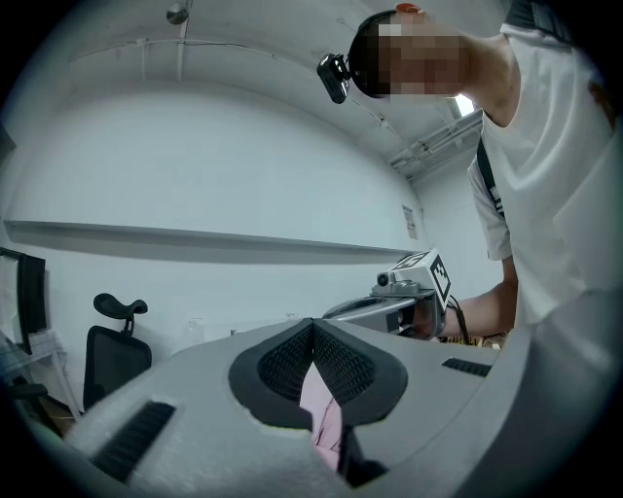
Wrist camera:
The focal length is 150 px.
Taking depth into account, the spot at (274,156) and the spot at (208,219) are 0.690 meters apart.
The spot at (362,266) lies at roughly 1.448 meters from the camera.
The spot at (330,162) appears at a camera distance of 1.314 meters.
